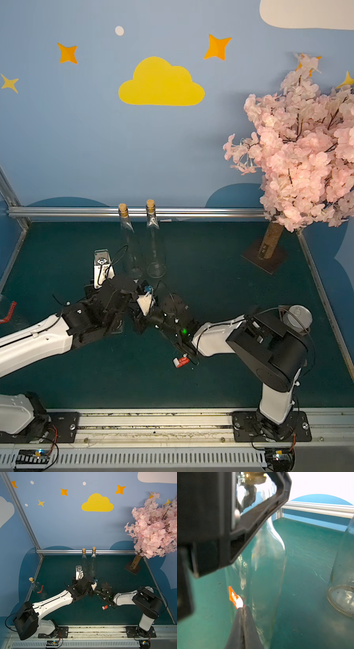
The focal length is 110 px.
farther object (the spot at (288, 484) | the spot at (333, 602)): the spot at (333, 602)
the spot at (327, 553) z-depth: 397 mm
the spot at (314, 537)-the spot at (300, 640) closer to camera: the spot at (300, 640)
